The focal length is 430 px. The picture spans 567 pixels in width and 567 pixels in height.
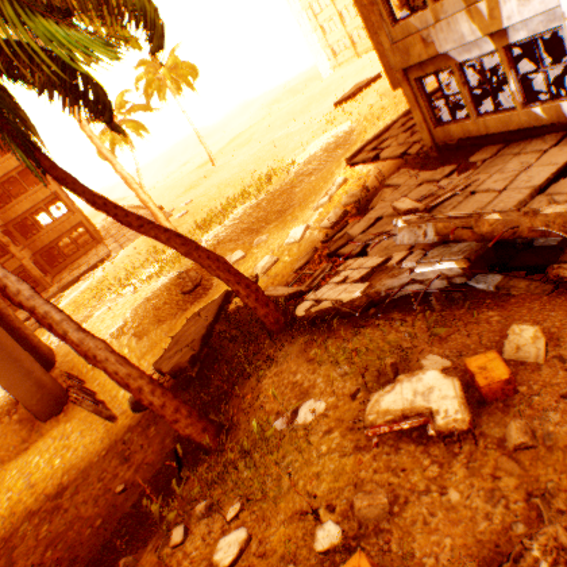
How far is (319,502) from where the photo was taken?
456cm

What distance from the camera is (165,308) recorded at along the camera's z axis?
17694 mm

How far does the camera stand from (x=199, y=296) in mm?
17937

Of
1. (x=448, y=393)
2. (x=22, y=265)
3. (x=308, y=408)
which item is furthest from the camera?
(x=22, y=265)

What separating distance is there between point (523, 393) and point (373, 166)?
13095 millimetres

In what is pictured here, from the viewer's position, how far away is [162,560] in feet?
17.7

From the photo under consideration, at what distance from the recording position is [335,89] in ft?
162

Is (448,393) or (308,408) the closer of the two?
(448,393)

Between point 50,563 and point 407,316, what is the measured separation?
29.2 ft

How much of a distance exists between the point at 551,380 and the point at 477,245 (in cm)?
253

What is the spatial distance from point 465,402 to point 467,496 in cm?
97

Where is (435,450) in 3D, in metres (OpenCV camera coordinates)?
(1.59, 1.75, 4.52)

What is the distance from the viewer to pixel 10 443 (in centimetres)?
1633

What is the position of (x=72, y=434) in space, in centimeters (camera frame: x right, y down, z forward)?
(-724, 516, 1473)

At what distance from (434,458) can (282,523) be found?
5.69 feet

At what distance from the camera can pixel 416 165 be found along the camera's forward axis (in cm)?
1385

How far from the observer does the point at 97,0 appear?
818 cm

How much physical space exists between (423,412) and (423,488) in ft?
2.71

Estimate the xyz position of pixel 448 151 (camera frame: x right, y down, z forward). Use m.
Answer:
(5.01, -3.99, 13.16)

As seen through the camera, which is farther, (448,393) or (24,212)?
(24,212)

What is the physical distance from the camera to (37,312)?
6.56 m

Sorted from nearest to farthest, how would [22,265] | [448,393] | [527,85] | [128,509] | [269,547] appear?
[269,547]
[448,393]
[128,509]
[527,85]
[22,265]

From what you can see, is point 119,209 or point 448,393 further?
point 119,209
